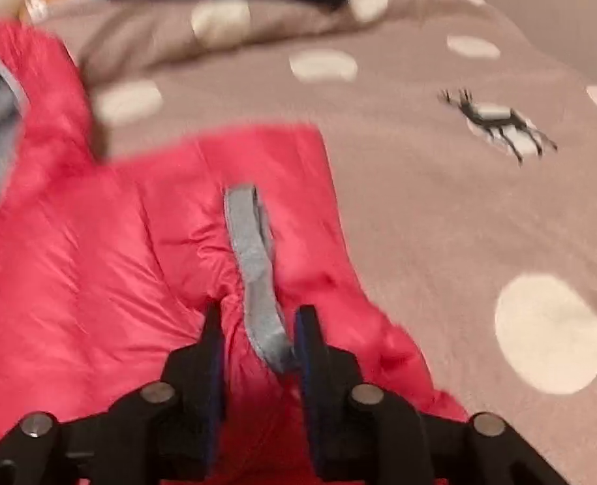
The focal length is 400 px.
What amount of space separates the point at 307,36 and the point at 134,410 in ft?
1.468

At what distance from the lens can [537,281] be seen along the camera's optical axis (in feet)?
0.632

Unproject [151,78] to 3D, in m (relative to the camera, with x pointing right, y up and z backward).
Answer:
(-0.149, 0.167, -0.363)

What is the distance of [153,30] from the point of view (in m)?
0.353

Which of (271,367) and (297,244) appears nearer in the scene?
(271,367)

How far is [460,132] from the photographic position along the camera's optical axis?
283 mm

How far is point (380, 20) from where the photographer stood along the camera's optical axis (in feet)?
1.451

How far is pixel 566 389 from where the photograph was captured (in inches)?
5.93

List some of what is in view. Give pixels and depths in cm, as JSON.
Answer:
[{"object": "dotted bedspread", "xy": [460, 195], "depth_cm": 24.0}, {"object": "grey-trimmed cuff", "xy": [252, 234], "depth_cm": 13.2}]

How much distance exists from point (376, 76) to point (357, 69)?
23mm

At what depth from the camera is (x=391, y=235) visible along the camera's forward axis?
21.9 centimetres

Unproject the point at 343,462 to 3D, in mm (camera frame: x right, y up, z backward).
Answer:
(9, -39, -64)

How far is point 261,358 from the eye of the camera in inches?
4.32

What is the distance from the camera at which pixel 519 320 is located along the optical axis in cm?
17.8

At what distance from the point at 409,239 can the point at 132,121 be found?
24.6 centimetres

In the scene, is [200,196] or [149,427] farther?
[200,196]

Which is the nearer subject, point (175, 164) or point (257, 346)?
point (257, 346)

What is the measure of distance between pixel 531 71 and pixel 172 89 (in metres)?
0.386
